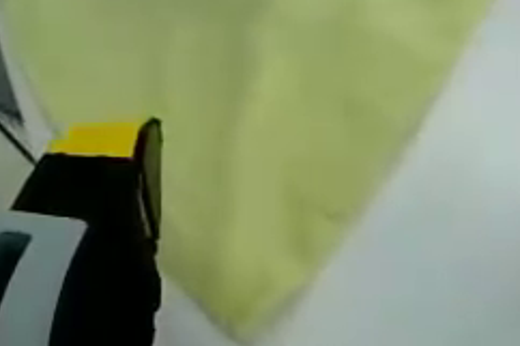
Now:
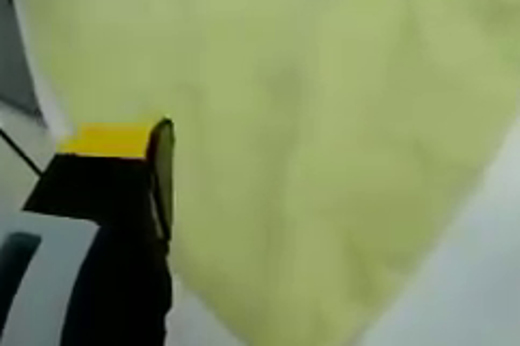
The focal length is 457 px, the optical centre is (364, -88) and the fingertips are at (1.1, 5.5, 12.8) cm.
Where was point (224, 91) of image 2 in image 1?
[180, 76]
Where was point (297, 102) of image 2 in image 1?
[245, 80]
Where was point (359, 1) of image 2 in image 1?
out of view
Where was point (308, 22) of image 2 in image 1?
[256, 5]
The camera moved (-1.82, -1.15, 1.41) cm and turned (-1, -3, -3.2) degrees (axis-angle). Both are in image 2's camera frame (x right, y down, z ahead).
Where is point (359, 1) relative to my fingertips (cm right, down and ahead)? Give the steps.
Match in image 1: out of view, so can't triangulate
Depth by eye ≈ 20.5 cm
Right of the camera = (x - centre x) * depth / focal length = (359 - 364) * 20.5 / 457 = -0.2 cm
Down from the camera = (y - centre y) * depth / focal length = (1 - (-88)) * 20.5 / 457 = 4.0 cm
From the fingertips = (right, down, depth) - fingertips = (-0.2, 4.0, 20.5) - (1.1, 5.5, 12.8) = (-1.3, -1.5, 7.7) cm
Would closing now pinch that exact spot? no
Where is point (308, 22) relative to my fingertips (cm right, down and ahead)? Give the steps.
Match in image 1: (256, 5)
Lens distortion: too large to triangulate
Depth by eye ≈ 19.9 cm
Right of the camera = (x - centre x) * depth / focal length = (308 - 364) * 19.9 / 457 = -2.4 cm
Down from the camera = (y - centre y) * depth / focal length = (22 - (-88)) * 19.9 / 457 = 4.8 cm
From the fingertips = (right, down, depth) - fingertips = (-2.4, 4.8, 19.9) - (1.1, 5.5, 12.8) = (-3.5, -0.7, 7.1) cm
Would closing now pinch that exact spot? no
